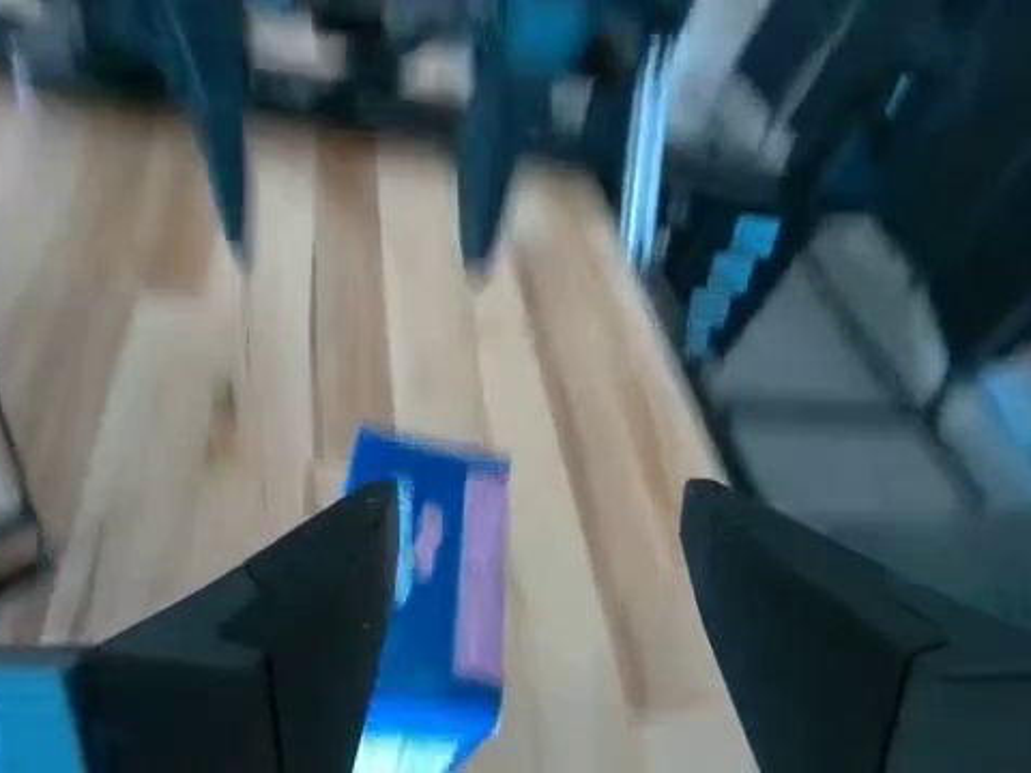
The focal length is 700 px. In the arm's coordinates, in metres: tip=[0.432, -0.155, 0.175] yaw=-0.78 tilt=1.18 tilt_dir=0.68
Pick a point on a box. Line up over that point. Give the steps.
Box: at (432, 563)
Going straight down, the gripper lands at: (467, 672)
Gap right in the image ≈ -0.009 m
Gap up in the image ≈ 0.025 m
Image right, in the arm's axes = (cos(yaw), sin(yaw)) = (cos(-0.78), sin(-0.78)) = (0.711, -0.703)
Image up, in the arm's axes = (-sin(yaw), cos(yaw)) = (0.703, 0.711)
Move = gap right × image right + gap up × image up = -0.009 × (0.711, -0.703) + 0.025 × (0.703, 0.711) = (0.011, 0.024) m
Goal = tip + move = (0.432, -0.155) + (0.011, 0.024) = (0.443, -0.131) m
Length of the move = √(0.011² + 0.024²) = 0.026 m
Lined up before moving (within 0.02 m)? 0.026 ≥ 0.02, so no
